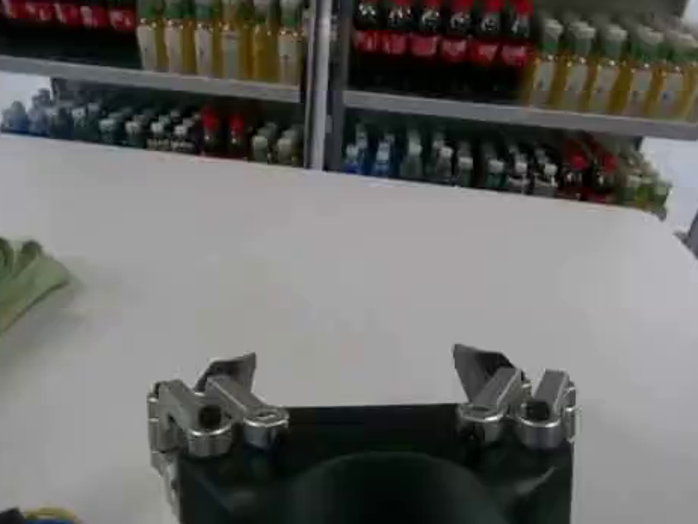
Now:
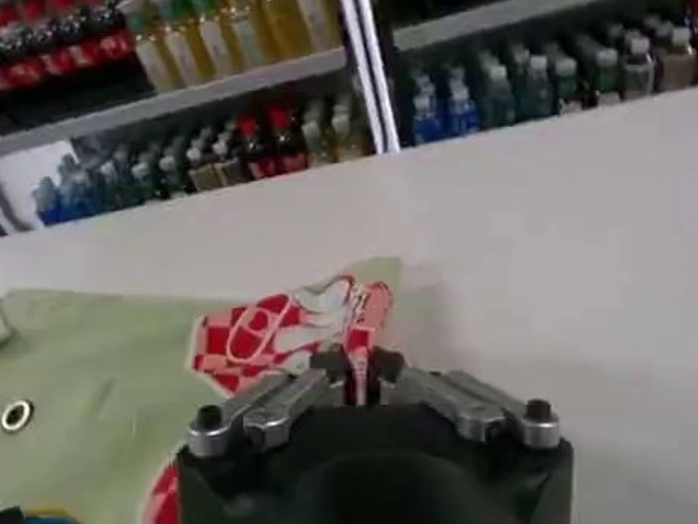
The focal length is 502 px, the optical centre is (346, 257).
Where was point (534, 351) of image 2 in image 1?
[270, 266]
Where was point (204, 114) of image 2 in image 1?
[177, 99]
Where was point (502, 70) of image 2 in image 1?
[418, 148]
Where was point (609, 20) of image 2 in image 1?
[511, 141]
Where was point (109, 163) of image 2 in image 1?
[81, 110]
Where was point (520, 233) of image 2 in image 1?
[305, 223]
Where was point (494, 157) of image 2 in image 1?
[324, 186]
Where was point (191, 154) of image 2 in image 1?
[155, 127]
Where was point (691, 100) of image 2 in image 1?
[444, 192]
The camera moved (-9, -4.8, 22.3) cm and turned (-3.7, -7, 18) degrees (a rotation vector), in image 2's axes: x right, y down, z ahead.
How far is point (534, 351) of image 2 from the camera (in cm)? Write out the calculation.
Match in image 1: (270, 266)
Lens distortion: small
With the camera's turn undone = (270, 266) rotated by (3.7, 7, -18) degrees = (332, 247)
Shift in x = 332 - 534 = -202 px
Pixels from centre = 332 - 346 = -14 px
Depth = (focal length · move right - pixels from centre · move ahead) / shift = (502 · (-9) - (-14) · 22.3) / (-202) = (-4518 - (-312.2)) / (-202) = -4205.8 / (-202) = 20.8 cm
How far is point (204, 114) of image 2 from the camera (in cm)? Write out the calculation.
Match in image 1: (177, 99)
Lens distortion: small
With the camera's turn undone = (177, 99) rotated by (3.7, 7, -18) degrees = (195, 120)
Shift in x = 195 - 204 = -9 px, too small to triangulate
Estimated depth ≈ 133.1 cm
